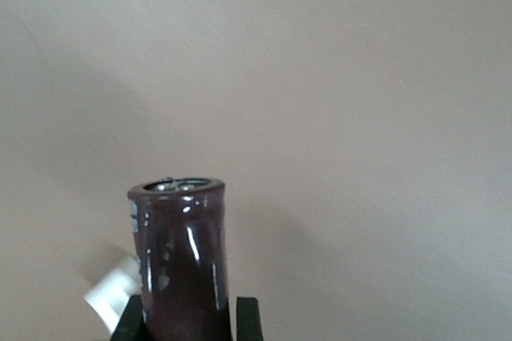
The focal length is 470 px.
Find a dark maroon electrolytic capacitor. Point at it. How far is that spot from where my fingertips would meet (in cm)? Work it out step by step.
Where the fingertips would meet: pixel (192, 339), depth ~ 16.4 cm
Dark maroon electrolytic capacitor: pixel (183, 280), depth ~ 13.1 cm
Ahead = object depth - fingertip depth = 13.1 - 16.4 = -3.3 cm
Right of the fingertips ~ 0.0 cm
Down from the fingertips ~ -2.9 cm
Distance = sqrt(ahead**2 + right**2 + down**2) = sqrt((-3.3)**2 + 0.0**2 + (-2.9)**2) = 4.4 cm
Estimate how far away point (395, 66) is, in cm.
24.3
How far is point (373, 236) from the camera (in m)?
0.256
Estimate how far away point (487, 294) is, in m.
0.256
